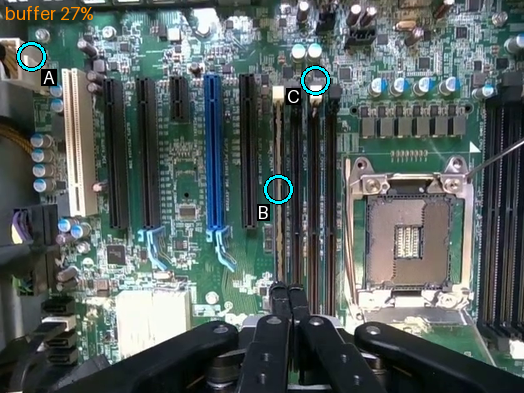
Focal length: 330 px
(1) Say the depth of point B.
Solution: approx. 0.199 m
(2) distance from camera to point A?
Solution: approx. 0.185 m
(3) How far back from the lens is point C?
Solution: approx. 0.191 m
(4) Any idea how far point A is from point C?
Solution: approx. 0.163 m
